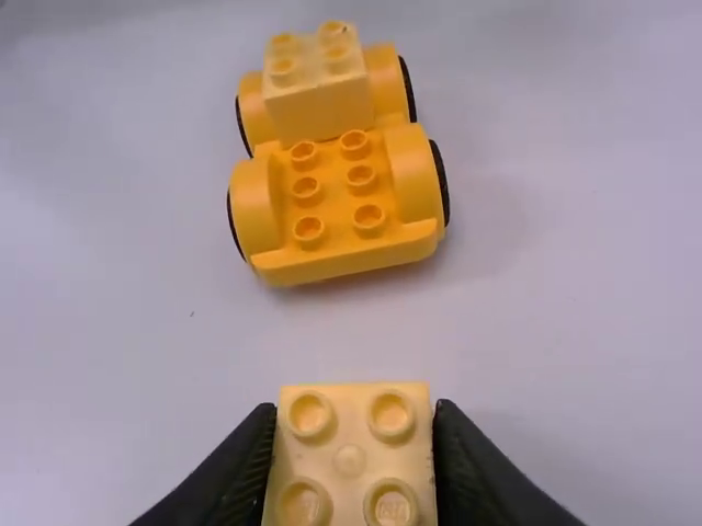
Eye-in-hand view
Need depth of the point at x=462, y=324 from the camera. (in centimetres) It's roughly 11.6cm from the lens.
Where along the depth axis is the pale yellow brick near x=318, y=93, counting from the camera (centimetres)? I'd estimate 12.6cm.
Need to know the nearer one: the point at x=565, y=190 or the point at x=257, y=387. The point at x=257, y=387, it seems.
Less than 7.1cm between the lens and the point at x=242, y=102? No
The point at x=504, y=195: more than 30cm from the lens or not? No
